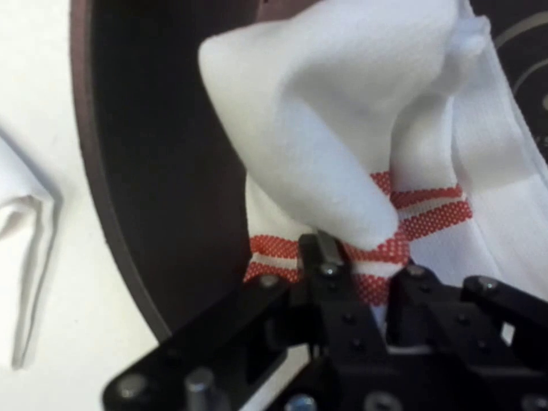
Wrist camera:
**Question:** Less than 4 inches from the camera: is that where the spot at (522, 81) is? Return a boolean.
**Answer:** false

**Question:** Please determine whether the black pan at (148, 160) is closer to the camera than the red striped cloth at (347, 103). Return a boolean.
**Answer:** false

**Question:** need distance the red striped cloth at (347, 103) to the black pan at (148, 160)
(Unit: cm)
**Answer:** 7.5 centimetres

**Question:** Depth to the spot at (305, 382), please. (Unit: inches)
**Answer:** 3.5 inches

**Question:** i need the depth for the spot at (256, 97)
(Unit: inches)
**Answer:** 4.4 inches

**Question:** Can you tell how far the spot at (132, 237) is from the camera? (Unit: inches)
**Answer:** 5.8 inches

